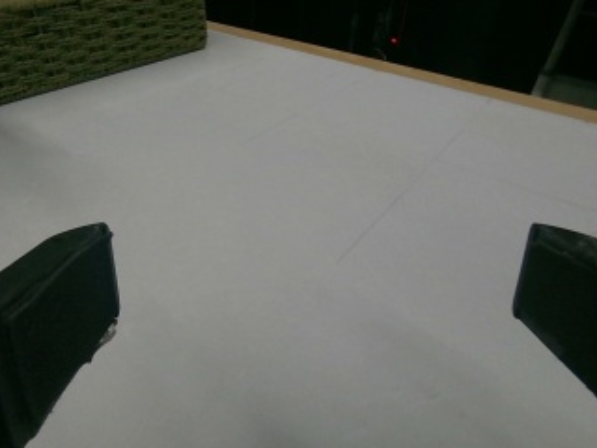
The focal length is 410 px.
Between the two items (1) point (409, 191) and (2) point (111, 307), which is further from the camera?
(1) point (409, 191)

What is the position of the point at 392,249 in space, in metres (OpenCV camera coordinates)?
(0.050, 0.013, 0.217)

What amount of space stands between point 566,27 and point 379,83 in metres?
1.282

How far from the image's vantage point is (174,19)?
16.94 inches

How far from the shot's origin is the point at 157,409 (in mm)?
144

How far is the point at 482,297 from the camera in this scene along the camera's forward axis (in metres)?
0.194

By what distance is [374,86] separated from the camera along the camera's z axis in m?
0.402

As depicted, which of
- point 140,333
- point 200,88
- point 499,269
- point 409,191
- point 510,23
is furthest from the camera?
point 510,23

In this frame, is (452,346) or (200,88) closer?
(452,346)

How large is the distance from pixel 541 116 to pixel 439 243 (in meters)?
0.220

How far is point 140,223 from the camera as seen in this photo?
224 mm

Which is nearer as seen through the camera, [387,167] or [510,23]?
[387,167]

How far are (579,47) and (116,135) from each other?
5.073 feet

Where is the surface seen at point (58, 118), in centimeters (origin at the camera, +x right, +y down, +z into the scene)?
(-19.5, -8.6, 31.9)

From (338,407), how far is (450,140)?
9.39 inches

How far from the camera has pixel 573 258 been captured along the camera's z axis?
7.8cm

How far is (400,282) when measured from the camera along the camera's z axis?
19.9 cm

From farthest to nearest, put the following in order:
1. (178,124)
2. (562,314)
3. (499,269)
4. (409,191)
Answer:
1. (178,124)
2. (409,191)
3. (499,269)
4. (562,314)

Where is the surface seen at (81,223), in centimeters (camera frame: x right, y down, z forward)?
(-12.1, -0.1, 22.0)

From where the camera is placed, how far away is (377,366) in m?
0.162

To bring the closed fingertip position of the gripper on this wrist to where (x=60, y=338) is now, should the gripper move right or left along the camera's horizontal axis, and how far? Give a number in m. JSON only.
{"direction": "left", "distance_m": 0.044}

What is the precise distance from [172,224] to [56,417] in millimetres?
110

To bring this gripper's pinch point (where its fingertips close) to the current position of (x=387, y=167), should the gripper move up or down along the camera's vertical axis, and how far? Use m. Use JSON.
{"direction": "up", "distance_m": 0.046}

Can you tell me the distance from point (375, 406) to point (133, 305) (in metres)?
0.111

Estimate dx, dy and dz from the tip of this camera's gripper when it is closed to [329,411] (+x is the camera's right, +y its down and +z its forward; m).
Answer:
(0.007, 0.061, 0.034)

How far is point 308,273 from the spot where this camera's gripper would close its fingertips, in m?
0.089

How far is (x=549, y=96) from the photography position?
144.4cm
